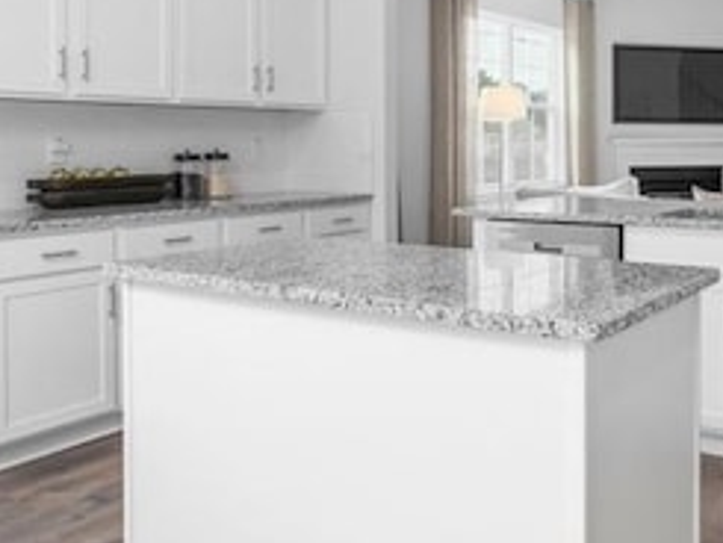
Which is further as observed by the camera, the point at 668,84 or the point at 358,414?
the point at 668,84

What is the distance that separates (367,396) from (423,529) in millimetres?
257

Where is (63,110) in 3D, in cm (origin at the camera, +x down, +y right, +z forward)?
(-69, -125, 443)

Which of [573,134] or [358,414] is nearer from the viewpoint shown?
[358,414]

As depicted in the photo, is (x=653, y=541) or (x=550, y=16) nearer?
(x=653, y=541)

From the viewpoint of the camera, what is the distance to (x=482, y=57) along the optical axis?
7520 mm

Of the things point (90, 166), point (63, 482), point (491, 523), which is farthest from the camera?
point (90, 166)

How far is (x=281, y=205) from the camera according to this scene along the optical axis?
4.60 meters

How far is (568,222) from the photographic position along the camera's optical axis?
365 cm

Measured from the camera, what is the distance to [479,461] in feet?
5.52

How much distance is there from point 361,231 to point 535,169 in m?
3.36

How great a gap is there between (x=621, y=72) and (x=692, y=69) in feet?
2.35

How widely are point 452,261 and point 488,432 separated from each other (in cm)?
58

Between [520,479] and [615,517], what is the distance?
0.63ft

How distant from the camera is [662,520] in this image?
1.87m

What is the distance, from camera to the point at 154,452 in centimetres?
224

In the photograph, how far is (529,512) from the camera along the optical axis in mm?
1620

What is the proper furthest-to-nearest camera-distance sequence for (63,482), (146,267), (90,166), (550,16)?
(550,16)
(90,166)
(63,482)
(146,267)

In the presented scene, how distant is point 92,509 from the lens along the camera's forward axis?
324 centimetres

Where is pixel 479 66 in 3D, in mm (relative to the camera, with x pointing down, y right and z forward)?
(-1560, 912, 7459)

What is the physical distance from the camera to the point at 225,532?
6.94 ft

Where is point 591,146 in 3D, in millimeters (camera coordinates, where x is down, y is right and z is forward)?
(-1102, 2033, 8513)

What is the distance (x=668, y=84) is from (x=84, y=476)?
7058 millimetres
